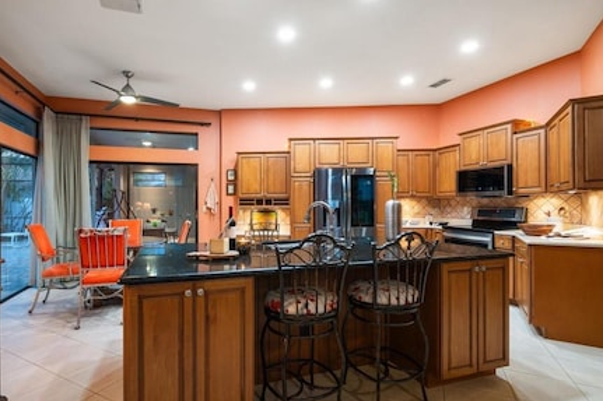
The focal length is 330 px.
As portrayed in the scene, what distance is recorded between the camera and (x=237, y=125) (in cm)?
583

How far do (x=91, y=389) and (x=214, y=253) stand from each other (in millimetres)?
1296

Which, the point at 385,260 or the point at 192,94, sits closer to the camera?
the point at 385,260

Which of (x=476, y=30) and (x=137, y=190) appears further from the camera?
(x=137, y=190)

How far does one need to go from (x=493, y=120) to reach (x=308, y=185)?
2849 mm

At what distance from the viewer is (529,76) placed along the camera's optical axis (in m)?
4.72

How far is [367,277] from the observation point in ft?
8.22

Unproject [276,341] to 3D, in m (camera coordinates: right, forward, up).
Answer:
(-0.19, 2.19, -0.97)

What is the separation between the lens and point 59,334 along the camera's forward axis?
288cm

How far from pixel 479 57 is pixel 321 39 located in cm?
204

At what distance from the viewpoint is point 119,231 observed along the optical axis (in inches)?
133

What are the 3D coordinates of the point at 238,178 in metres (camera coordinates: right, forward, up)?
(-1.12, 5.50, 0.37)

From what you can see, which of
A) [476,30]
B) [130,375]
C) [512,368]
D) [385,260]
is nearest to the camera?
[130,375]

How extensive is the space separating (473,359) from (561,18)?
330 centimetres

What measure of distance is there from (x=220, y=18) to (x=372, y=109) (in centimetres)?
352

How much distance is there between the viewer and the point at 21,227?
4.45 m

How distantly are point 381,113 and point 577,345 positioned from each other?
13.6ft

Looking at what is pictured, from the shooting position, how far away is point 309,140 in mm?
5431

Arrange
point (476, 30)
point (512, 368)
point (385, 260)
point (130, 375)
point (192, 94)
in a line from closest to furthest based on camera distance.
1. point (130, 375)
2. point (385, 260)
3. point (512, 368)
4. point (476, 30)
5. point (192, 94)

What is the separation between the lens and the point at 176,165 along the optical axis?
5.68 metres

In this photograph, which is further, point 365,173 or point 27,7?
point 365,173

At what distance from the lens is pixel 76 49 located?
11.4 ft

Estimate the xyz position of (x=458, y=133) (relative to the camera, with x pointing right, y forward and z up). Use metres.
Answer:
(2.43, 5.49, 1.05)
